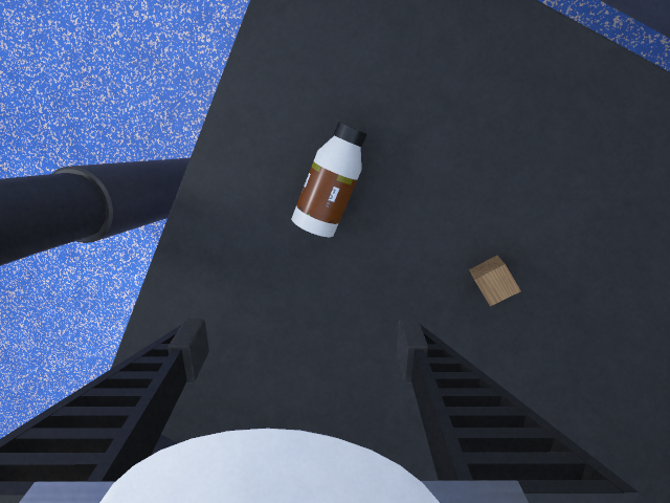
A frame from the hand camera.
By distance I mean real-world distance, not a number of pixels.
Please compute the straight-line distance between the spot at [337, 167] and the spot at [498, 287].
0.198 meters
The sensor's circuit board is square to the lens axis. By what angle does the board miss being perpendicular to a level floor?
72 deg
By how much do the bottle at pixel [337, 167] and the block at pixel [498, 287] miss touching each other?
0.147 meters
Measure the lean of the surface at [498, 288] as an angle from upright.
90 deg
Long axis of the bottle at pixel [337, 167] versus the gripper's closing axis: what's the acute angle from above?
68 deg
